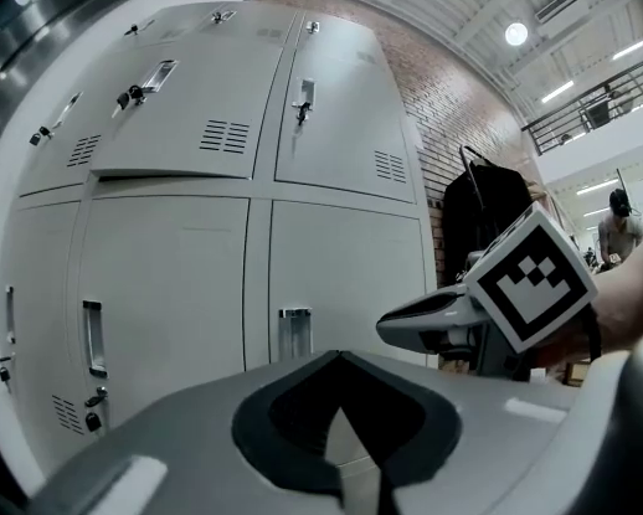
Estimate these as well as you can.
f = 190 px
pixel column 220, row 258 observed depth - 22.5 cm
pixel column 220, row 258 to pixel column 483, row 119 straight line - 284.5 cm
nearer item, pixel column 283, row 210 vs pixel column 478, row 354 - pixel column 478, row 354
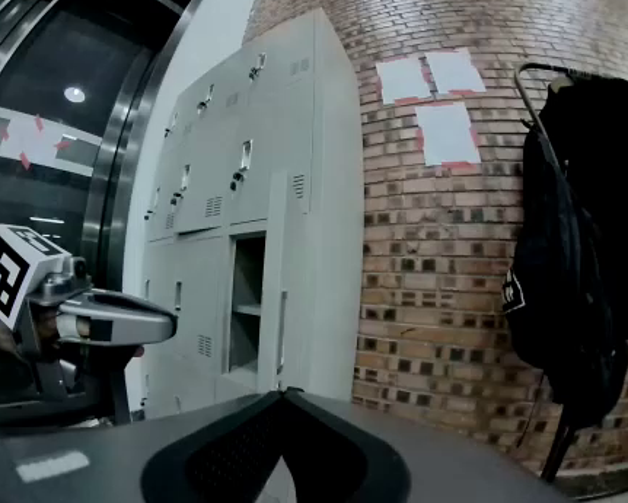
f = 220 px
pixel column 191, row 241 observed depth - 71.1 cm
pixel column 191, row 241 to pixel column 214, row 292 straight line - 23.1 cm
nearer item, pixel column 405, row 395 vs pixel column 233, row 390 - pixel column 233, row 390
